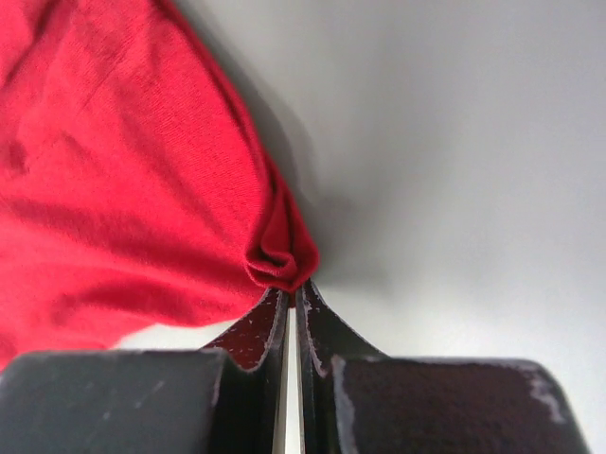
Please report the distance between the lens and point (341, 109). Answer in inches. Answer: Roughly 4.5 in.
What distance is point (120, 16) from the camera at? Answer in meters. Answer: Depth: 0.113 m.
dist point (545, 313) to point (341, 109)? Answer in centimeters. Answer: Around 9.8 cm.
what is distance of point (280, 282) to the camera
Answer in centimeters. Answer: 12.9 cm or so.
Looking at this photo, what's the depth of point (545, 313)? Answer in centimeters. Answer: 12.6 cm from the camera.
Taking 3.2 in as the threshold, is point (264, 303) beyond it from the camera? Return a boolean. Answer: True
